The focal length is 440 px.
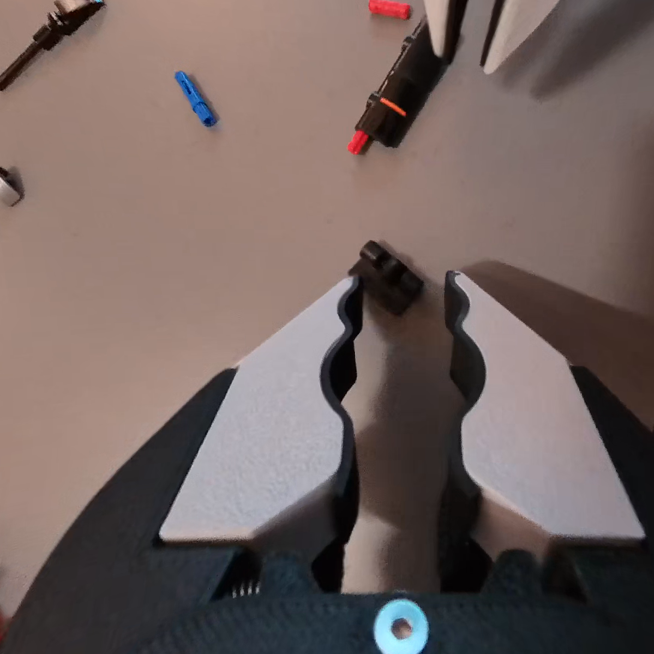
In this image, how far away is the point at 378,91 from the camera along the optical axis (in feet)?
0.51

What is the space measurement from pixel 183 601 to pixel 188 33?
204 millimetres

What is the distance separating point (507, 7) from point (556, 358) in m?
0.08

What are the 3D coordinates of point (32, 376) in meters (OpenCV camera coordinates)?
(-0.112, 0.020, 0.200)

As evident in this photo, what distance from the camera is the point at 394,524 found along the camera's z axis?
5.85 inches

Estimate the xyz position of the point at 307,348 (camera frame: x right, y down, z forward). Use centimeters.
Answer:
(-0.3, 0.5, 10.2)

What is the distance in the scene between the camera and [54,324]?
199 mm

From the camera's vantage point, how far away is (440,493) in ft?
0.47

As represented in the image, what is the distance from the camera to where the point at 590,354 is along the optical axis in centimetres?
13.2

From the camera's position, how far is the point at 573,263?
0.444 feet

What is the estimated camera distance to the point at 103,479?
0.19 meters

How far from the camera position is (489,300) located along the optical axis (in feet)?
0.36

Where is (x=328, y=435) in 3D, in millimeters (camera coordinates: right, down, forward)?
(1, 19, 79)

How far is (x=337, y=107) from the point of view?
6.57 inches
